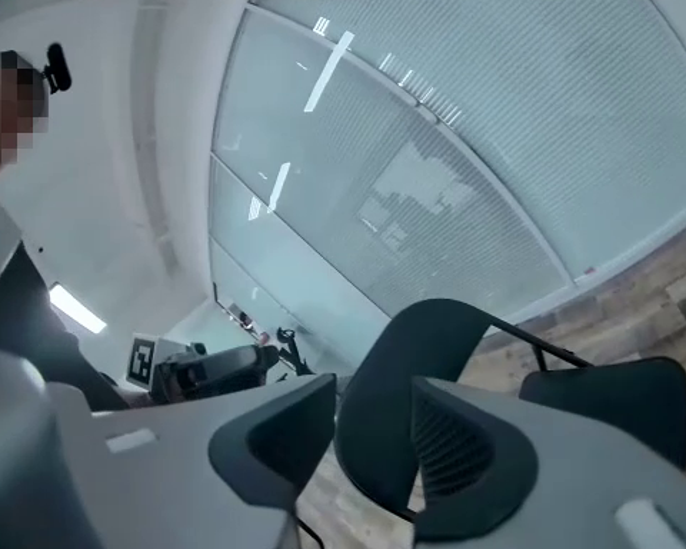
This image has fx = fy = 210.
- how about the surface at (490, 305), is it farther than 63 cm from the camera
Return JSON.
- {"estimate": true}
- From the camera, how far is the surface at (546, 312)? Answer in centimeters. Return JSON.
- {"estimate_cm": 91.9}
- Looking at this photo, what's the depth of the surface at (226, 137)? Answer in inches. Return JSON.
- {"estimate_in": 57.4}
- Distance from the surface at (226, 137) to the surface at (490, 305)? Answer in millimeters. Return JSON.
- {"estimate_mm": 2271}
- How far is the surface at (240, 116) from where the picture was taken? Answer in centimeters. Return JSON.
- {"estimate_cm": 127.9}
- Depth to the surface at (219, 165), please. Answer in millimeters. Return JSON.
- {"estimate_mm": 1678}
